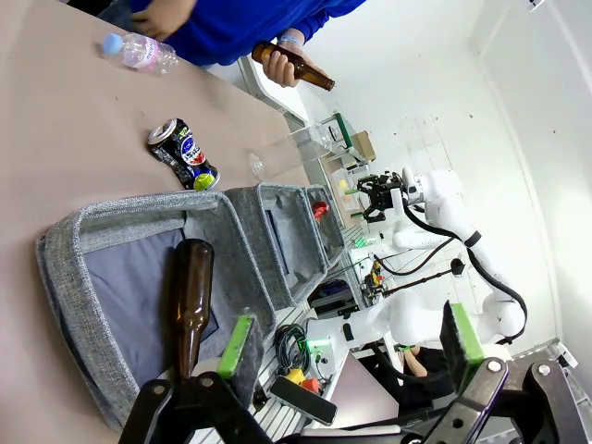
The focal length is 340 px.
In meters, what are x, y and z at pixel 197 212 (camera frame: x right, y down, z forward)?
(-0.149, -0.022, 0.495)

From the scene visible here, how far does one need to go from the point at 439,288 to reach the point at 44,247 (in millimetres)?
4059

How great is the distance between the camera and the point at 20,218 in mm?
251

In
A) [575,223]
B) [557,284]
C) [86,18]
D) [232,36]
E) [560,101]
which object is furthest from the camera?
[557,284]

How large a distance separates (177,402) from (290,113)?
163.7cm

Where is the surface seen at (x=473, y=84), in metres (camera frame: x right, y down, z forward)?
(2.039, -1.640, 3.259)

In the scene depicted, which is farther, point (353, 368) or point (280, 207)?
point (353, 368)

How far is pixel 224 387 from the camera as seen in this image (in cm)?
10.3

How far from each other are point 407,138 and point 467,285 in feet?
6.181

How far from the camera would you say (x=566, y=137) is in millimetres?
2256

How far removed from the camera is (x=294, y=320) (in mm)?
1081

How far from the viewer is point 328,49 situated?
2978mm

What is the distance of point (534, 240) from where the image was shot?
3.176 m

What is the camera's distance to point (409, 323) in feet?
2.996

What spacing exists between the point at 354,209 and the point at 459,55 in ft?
8.036

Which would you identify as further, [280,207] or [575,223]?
[575,223]

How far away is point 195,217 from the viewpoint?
496 millimetres

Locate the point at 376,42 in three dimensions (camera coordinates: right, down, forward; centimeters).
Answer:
(80.6, -186.6, 297.4)

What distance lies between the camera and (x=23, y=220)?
25.4 cm

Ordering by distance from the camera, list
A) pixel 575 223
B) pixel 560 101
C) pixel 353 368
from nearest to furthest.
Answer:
pixel 353 368
pixel 560 101
pixel 575 223

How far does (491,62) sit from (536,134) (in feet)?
3.186

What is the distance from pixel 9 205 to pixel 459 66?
417.9 cm

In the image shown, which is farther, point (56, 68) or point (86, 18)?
point (86, 18)
